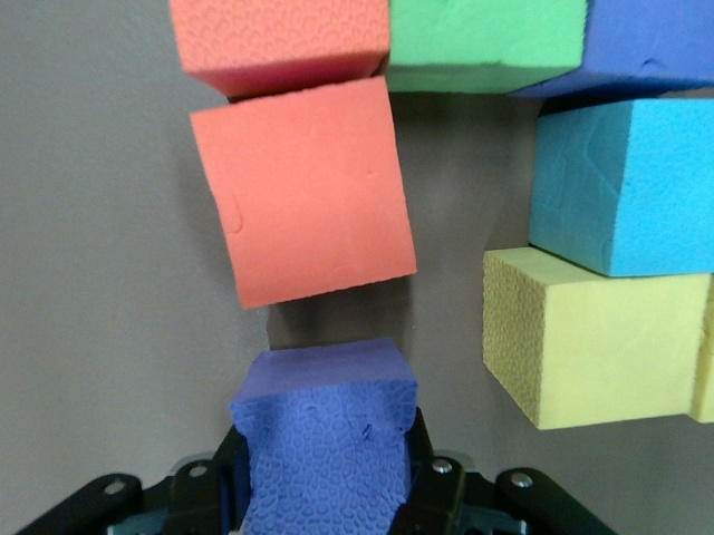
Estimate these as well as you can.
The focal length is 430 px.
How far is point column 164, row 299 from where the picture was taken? 19.7 centimetres
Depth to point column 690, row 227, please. 14.7 centimetres
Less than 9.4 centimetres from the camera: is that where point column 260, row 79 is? nope
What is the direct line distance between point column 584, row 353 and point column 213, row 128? 14.6 centimetres
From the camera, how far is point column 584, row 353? 15.6 centimetres
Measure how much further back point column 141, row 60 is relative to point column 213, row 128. 4.7 centimetres
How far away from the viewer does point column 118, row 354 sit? 20.1 centimetres
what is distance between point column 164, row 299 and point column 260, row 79 11.3 centimetres
